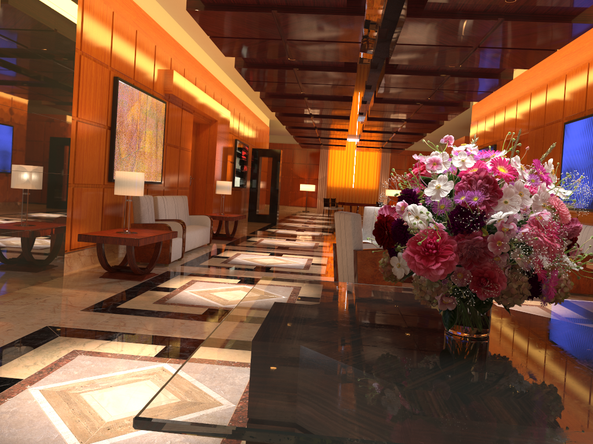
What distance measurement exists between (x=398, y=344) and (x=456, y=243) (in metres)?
0.35

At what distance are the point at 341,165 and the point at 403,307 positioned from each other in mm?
26712

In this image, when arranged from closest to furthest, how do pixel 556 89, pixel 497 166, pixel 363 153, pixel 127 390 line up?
pixel 497 166 → pixel 127 390 → pixel 556 89 → pixel 363 153

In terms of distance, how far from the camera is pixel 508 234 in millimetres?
1434

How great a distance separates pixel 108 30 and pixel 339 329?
6397 mm

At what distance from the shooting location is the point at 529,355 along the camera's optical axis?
1.48 meters

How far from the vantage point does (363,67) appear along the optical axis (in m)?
12.1

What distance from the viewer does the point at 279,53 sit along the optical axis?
7.97m

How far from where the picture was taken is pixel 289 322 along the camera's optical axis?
1671 millimetres

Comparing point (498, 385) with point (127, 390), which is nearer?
point (498, 385)

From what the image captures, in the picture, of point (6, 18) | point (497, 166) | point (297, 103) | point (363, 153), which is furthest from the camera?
point (363, 153)

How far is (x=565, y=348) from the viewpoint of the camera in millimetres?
1567

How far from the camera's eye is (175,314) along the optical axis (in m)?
4.57

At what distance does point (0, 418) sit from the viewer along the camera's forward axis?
2447 millimetres

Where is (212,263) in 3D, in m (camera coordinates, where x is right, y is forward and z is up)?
(-1.26, 7.70, -0.93)

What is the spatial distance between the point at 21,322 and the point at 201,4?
4.11 meters

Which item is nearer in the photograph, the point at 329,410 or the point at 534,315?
the point at 329,410

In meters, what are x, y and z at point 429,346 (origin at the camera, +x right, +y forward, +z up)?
(0.39, 1.50, -0.43)

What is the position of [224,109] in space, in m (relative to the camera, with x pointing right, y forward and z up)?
(-1.83, 13.03, 2.34)

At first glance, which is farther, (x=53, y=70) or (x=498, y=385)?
(x=53, y=70)

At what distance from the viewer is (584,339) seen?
1691mm

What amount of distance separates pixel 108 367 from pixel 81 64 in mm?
4253

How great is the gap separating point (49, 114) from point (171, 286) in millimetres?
2274
